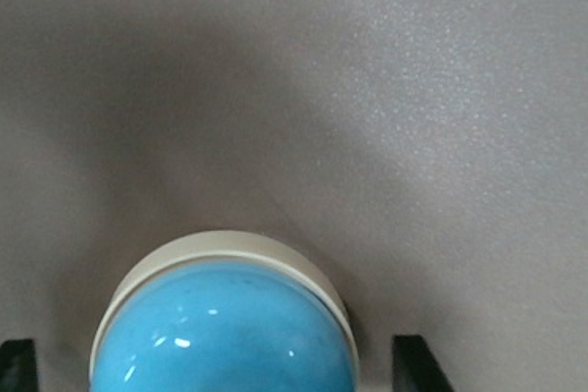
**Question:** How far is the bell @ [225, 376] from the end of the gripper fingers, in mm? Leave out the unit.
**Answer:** 52

